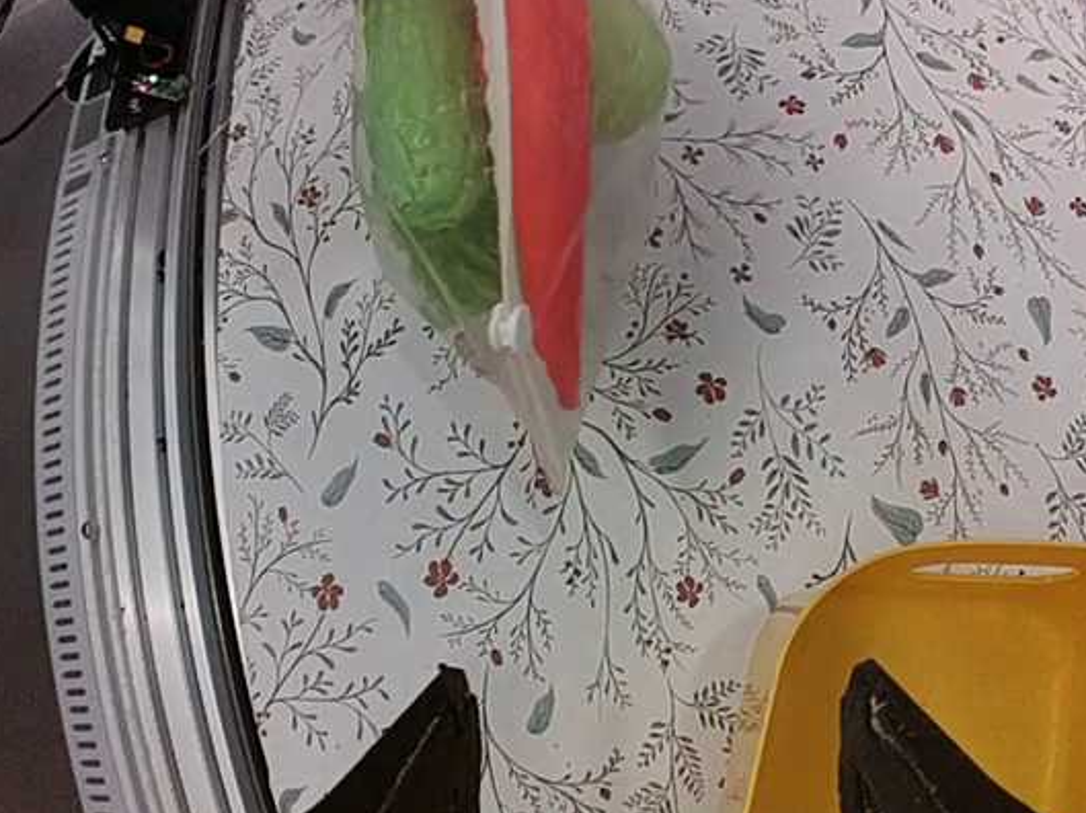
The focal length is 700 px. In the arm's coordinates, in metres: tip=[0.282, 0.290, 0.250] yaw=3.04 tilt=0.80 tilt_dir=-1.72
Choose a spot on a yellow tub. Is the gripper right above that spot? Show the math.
Yellow tub: pixel (1066, 662)
Spot straight below the gripper: (636, 625)
Offset right in the picture ≈ 0.228 m
Offset up in the picture ≈ -0.043 m
Picture right, in the arm's axes = (cos(yaw), sin(yaw)) = (cos(3.04), sin(3.04)) = (-0.995, 0.101)
Picture up, in the arm's axes = (-sin(yaw), cos(yaw)) = (-0.101, -0.995)
Move = offset right × picture right + offset up × picture up = 0.228 × (-0.995, 0.101) + (-0.043) × (-0.101, -0.995) = (-0.223, 0.066) m
New position = tip + move = (0.282, 0.290) + (-0.223, 0.066) = (0.059, 0.356) m
Length of the move = √((-0.223)² + 0.066²) = 0.233 m
Lined up (within 0.02 m)? 0.233 ≥ 0.02, so no
